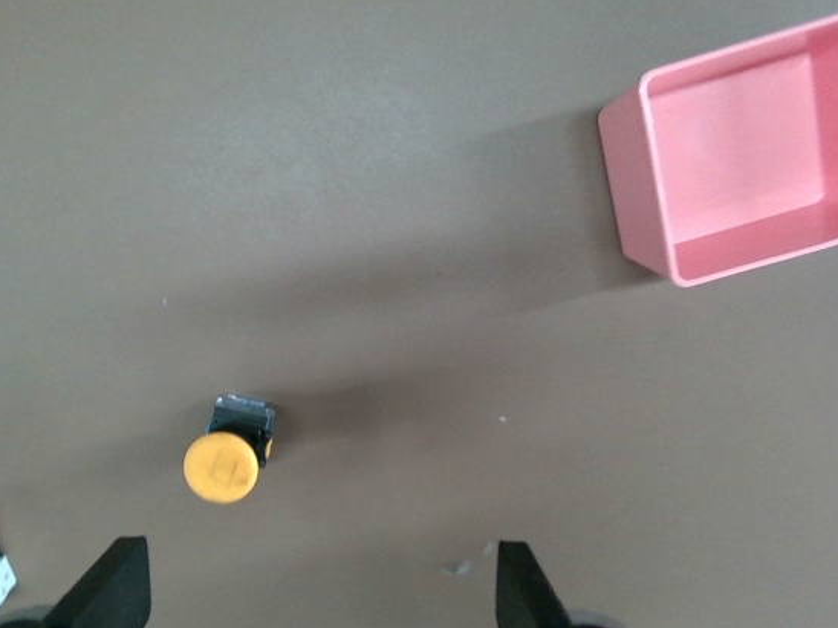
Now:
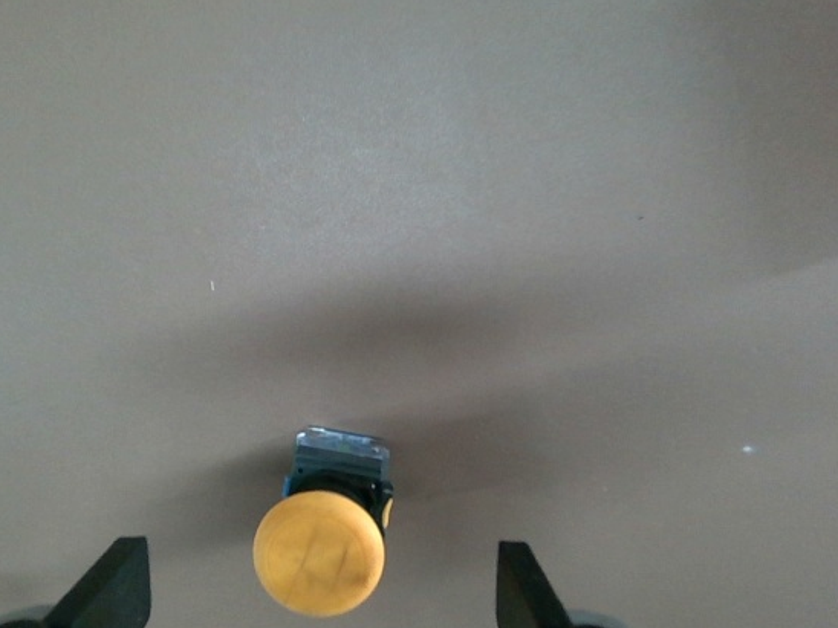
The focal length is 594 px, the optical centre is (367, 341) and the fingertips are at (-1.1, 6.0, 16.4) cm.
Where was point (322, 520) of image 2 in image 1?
[222, 449]
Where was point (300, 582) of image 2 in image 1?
[209, 482]
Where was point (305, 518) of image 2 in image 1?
[213, 448]
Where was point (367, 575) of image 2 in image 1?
[247, 479]
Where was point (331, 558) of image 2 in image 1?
[227, 470]
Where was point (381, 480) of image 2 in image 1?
[265, 429]
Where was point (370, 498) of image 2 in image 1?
[257, 439]
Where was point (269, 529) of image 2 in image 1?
[193, 453]
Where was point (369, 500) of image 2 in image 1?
[256, 440]
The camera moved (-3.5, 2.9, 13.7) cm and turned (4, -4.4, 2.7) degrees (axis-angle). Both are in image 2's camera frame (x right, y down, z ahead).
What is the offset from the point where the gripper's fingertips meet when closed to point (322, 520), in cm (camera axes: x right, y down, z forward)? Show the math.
Same point in image 1: (222, 449)
Lens distortion: small
With the camera's turn undone = (222, 449) rotated by (-4, 4.4, -2.7) degrees = (274, 496)
Shift in x = 274 - 322 = -48 px
Pixels from centre = 274 - 367 = -93 px
Depth = (focal length × move right - pixels from centre × move ahead) / shift = (594 × (-3.5) - (-93) × 13.7) / (-48) = (-2079 - (-1274.1)) / (-48) = -804.9 / (-48) = 16.8 cm
Right of the camera = (x - centre x) × depth / focal length = (322 - 367) × 16.8 / 594 = -1.3 cm
Down from the camera = (y - centre y) × depth / focal length = (520 - 341) × 16.8 / 594 = 5.1 cm
Offset = (right, down, depth) - fingertips = (-1.3, 5.1, 16.8) - (-1.1, 6.0, 16.4) = (-0.2, -0.9, 0.4) cm
Between the fingers? maybe
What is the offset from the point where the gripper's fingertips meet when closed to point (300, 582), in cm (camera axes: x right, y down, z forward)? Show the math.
Same point in image 1: (209, 482)
Lens distortion: small
With the camera's turn undone = (209, 482) rotated by (-4, 4.4, -2.7) degrees = (262, 530)
Shift in y = 530 - 582 = -52 px
Pixels from centre = 530 - 341 = 189 px
Depth = (focal length × move down - pixels from centre × move ahead) / shift = (594 × 2.9 - 189 × 13.7) / (-52) = (1722.6 - 2589.3) / (-52) = -866.7 / (-52) = 16.7 cm
Right of the camera = (x - centre x) × depth / focal length = (300 - 367) × 16.7 / 594 = -1.9 cm
Down from the camera = (y - centre y) × depth / focal length = (582 - 341) × 16.7 / 594 = 6.8 cm
Offset = (right, down, depth) - fingertips = (-1.9, 6.8, 16.7) - (-1.1, 6.0, 16.4) = (-0.8, 0.8, 0.3) cm
Between the fingers? yes
